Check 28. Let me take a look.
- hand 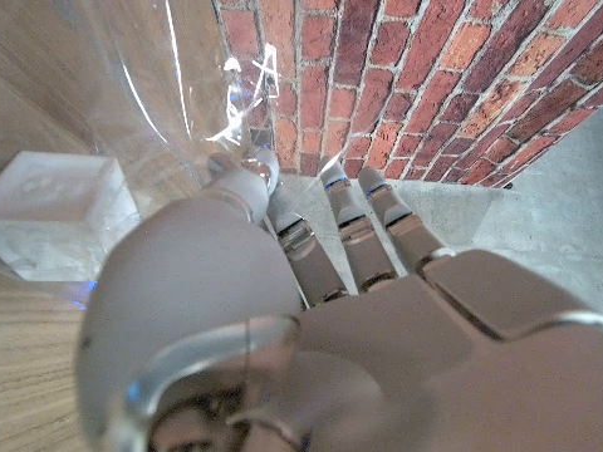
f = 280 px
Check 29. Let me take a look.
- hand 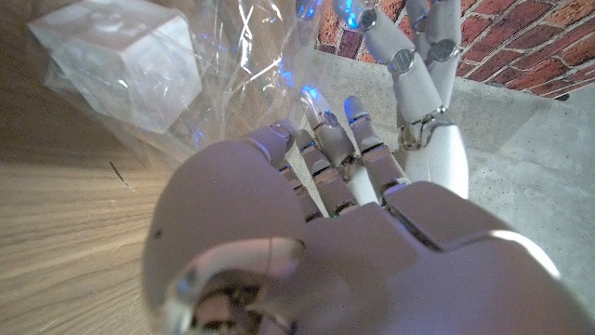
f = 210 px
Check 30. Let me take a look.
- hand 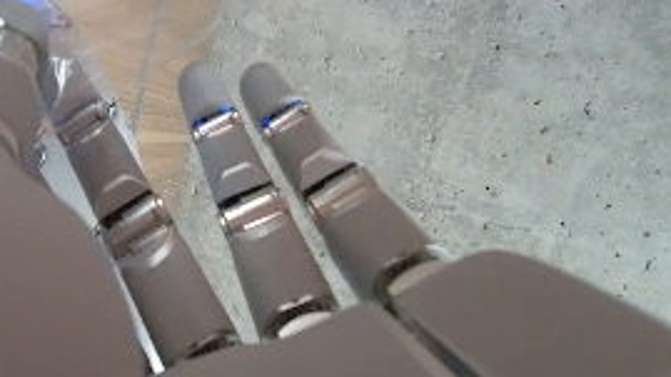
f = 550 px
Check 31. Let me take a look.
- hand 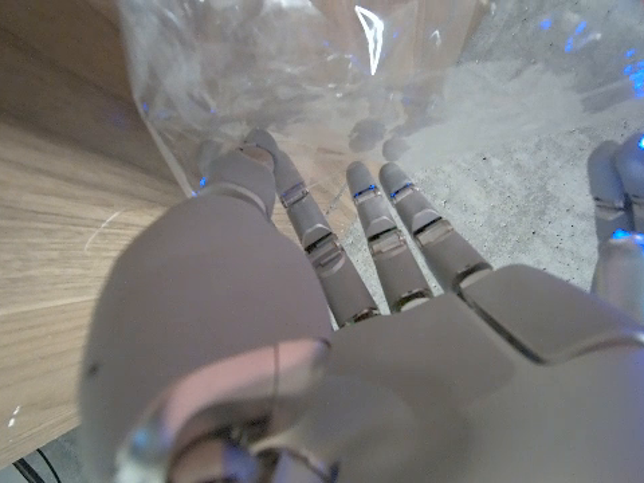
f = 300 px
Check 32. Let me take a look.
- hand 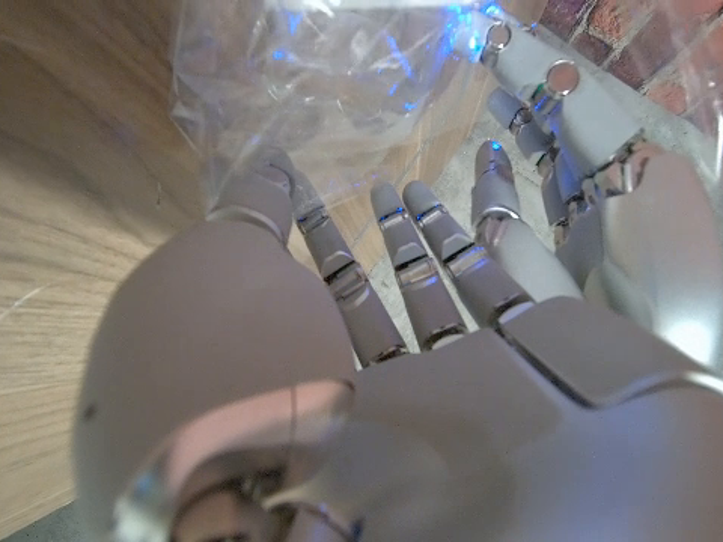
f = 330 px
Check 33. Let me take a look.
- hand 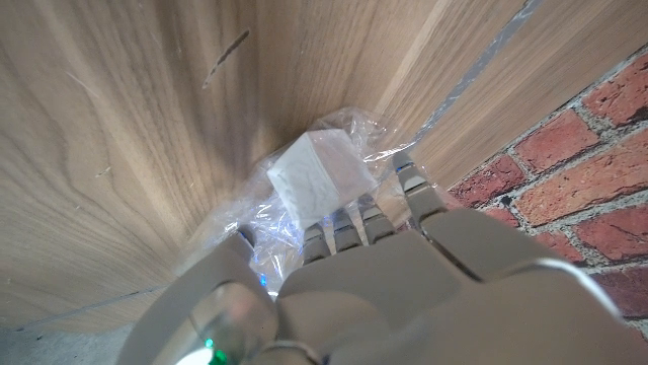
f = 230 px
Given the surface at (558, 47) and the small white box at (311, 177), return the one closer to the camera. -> small white box at (311, 177)
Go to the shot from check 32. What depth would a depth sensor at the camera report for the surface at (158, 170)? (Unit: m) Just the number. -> 0.123
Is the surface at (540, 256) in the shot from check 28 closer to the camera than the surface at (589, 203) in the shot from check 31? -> Nope.
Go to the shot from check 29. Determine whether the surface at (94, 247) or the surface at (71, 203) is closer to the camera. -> surface at (71, 203)
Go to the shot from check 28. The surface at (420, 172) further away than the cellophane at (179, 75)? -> Yep.
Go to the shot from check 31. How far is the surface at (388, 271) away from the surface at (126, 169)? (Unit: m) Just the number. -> 0.109
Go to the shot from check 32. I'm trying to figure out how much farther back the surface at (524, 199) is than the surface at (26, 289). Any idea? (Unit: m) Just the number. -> 0.522
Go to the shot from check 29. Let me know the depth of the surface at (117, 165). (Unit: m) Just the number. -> 0.169
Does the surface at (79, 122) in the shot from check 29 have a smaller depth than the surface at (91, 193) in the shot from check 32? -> Nope.
